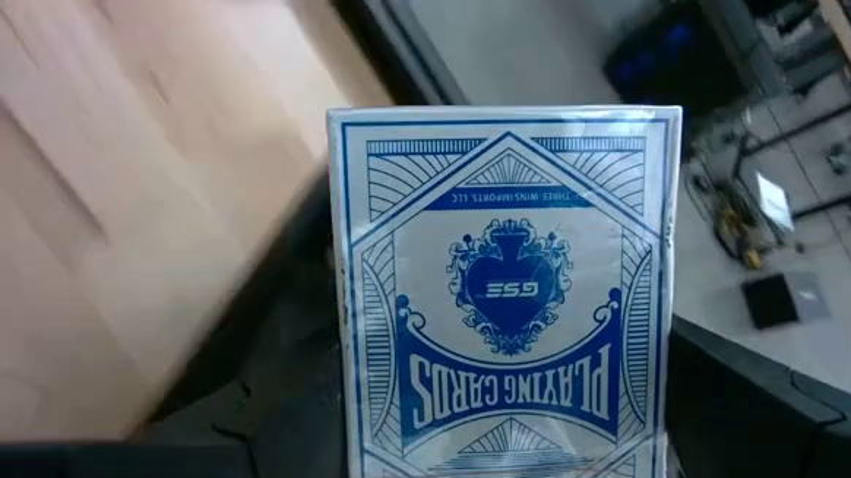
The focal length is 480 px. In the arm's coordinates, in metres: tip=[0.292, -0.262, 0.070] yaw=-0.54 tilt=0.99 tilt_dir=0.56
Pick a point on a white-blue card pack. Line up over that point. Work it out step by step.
White-blue card pack: at (503, 306)
Where the gripper would land: (511, 339)
Gap right in the image ≈ -0.017 m
Gap up in the image ≈ -0.002 m
Image right, in the arm's axes = (cos(yaw), sin(yaw)) = (cos(-0.54), sin(-0.54)) = (0.858, -0.514)
Image up, in the arm's axes = (-sin(yaw), cos(yaw)) = (0.514, 0.858)
Move = gap right × image right + gap up × image up = -0.017 × (0.858, -0.514) + (-0.002) × (0.514, 0.858) = (-0.016, 0.007) m
Target = tip + move = (0.292, -0.262) + (-0.016, 0.007) = (0.276, -0.255) m
Distance to move = √((-0.016)² + 0.007²) = 0.017 m
Already lined up (within 0.02 m)? 0.017 < 0.02, so yes
